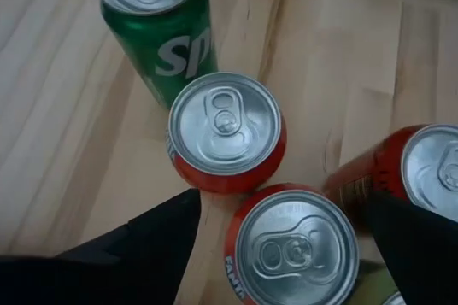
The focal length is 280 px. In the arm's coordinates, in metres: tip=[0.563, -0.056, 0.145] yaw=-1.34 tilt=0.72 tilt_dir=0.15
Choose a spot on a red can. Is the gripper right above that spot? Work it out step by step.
Red can: pixel (226, 131)
Spot straight below the gripper: (282, 210)
Offset right in the image ≈ -0.027 m
Offset up in the image ≈ 0.037 m
Image right, in the arm's axes = (cos(yaw), sin(yaw)) = (cos(-1.34), sin(-1.34)) = (0.229, -0.973)
Image up, in the arm's axes = (-sin(yaw), cos(yaw)) = (0.973, 0.229)
Move = offset right · image right + offset up · image up = -0.027 · (0.229, -0.973) + 0.037 · (0.973, 0.229) = (0.030, 0.035) m
Target = tip + move = (0.563, -0.056) + (0.030, 0.035) = (0.593, -0.021) m
Length of the move = √(0.030² + 0.035²) = 0.046 m
Lined up (within 0.02 m)? 0.046 ≥ 0.02, so no
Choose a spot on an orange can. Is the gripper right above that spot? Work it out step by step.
Orange can: pixel (295, 247)
Spot straight below the gripper: (282, 210)
Offset right in the image ≈ 0.004 m
Offset up in the image ≈ -0.016 m
Image right, in the arm's axes = (cos(yaw), sin(yaw)) = (cos(-1.34), sin(-1.34)) = (0.229, -0.973)
Image up, in the arm's axes = (-sin(yaw), cos(yaw)) = (0.973, 0.229)
Move = offset right · image right + offset up · image up = 0.004 · (0.229, -0.973) + (-0.016) · (0.973, 0.229) = (-0.015, -0.008) m
Target = tip + move = (0.563, -0.056) + (-0.015, -0.008) = (0.548, -0.064) m
Length of the move = √((-0.015)² + (-0.008)²) = 0.017 m
Lined up (within 0.02 m)? 0.017 < 0.02, so yes
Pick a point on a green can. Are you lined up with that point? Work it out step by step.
Green can: pixel (161, 38)
Spot straight below the gripper: (282, 210)
Offset right in the image ≈ -0.067 m
Offset up in the image ≈ 0.102 m
Image right, in the arm's axes = (cos(yaw), sin(yaw)) = (cos(-1.34), sin(-1.34)) = (0.229, -0.973)
Image up, in the arm's axes = (-sin(yaw), cos(yaw)) = (0.973, 0.229)
Move = offset right · image right + offset up · image up = -0.067 · (0.229, -0.973) + 0.102 · (0.973, 0.229) = (0.084, 0.089) m
Target = tip + move = (0.563, -0.056) + (0.084, 0.089) = (0.647, 0.033) m
Length of the move = √(0.084² + 0.089²) = 0.122 m
Lined up (within 0.02 m)? 0.122 ≥ 0.02, so no
